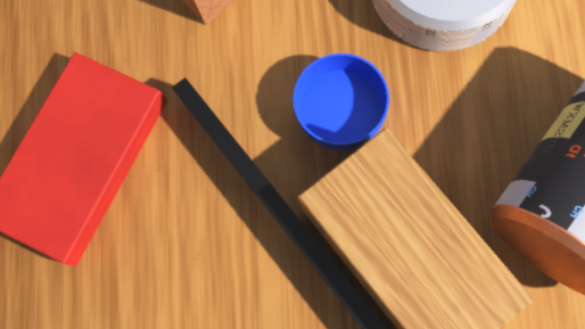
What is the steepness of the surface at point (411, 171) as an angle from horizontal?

about 0 degrees

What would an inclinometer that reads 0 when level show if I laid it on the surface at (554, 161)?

about 51 degrees

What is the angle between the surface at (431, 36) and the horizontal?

about 90 degrees

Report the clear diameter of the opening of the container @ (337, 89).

about 4.9 cm

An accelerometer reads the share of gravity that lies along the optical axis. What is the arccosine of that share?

about 14 degrees

